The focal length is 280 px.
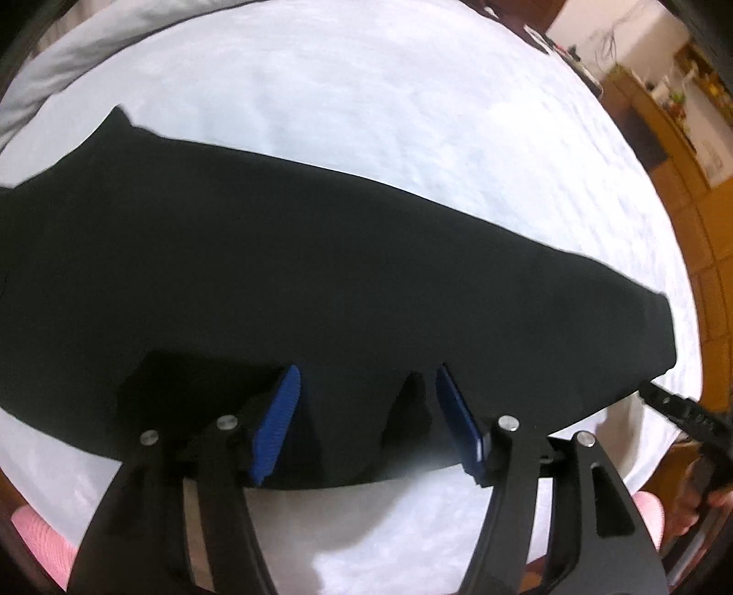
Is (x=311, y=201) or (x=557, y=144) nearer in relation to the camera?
(x=311, y=201)

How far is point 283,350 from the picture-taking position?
131 millimetres

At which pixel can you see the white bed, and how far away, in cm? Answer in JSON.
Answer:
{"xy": [367, 92], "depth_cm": 22.9}

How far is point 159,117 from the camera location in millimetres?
160

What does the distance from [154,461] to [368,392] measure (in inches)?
4.07

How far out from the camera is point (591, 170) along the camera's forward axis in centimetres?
30.9

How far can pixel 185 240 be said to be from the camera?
133mm

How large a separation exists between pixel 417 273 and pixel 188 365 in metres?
0.135

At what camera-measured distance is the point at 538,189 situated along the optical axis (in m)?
0.245

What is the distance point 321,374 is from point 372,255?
7.3cm

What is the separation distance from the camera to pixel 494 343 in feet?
0.540

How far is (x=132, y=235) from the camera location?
0.123 m

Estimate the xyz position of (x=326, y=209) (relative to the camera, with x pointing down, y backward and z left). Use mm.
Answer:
(-56, -163, 25)

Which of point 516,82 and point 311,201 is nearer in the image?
point 311,201

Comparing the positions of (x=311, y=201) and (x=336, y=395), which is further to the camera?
(x=311, y=201)

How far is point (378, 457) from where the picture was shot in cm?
12.8

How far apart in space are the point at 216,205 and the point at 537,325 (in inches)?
9.06

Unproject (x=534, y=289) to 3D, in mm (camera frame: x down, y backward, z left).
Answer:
(-10, -189, -128)

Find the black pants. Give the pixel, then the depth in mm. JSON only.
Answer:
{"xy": [298, 256], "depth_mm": 148}
